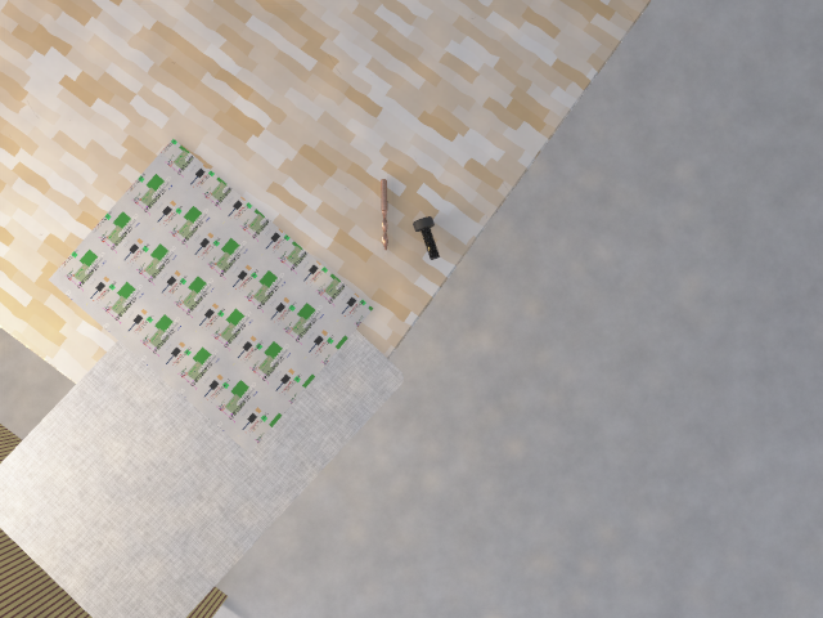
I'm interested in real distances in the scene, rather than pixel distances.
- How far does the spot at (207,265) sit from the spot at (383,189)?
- around 21.4 cm
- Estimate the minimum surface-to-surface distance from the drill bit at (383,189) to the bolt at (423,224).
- around 2.8 cm
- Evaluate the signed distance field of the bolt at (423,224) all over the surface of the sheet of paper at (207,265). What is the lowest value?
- around 8.3 cm
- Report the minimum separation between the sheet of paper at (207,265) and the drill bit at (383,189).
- around 5.8 cm
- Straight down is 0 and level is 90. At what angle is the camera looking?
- around 3°
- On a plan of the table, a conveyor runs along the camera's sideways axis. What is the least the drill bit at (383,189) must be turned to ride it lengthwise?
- around 88°
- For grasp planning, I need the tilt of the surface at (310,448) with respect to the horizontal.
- around 0°
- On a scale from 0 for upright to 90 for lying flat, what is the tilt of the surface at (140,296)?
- around 90°
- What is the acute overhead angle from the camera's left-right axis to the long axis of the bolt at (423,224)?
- around 71°
